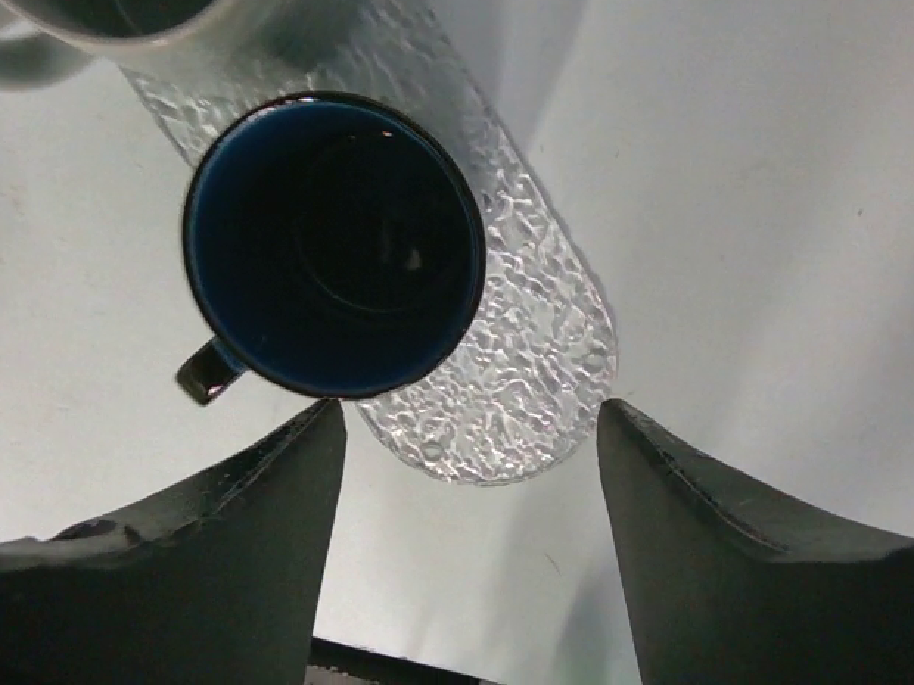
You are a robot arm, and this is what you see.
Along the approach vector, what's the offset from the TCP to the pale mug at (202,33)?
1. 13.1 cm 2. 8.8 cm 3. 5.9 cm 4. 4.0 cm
2.
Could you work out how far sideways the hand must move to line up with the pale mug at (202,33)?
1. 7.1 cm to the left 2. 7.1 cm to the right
1.
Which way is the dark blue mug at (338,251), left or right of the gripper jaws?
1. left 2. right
1.
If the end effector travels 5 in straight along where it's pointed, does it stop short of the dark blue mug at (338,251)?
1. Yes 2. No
2.
